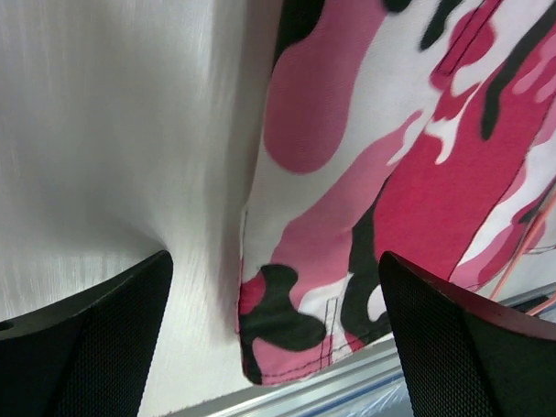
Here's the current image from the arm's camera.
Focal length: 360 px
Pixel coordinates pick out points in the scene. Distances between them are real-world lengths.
pixel (384, 365) distance from pixel (272, 389): 14.1 cm
camera depth of pixel (354, 188): 13.2 cm
camera depth of pixel (272, 389): 26.3 cm
pixel (477, 205) distance from pixel (537, 43): 8.7 cm
pixel (477, 205) z distance from camera: 19.6 cm
deeper object, pixel (537, 43) vs pixel (384, 365): pixel (384, 365)
camera-to-pixel (92, 187) distance: 12.1 cm
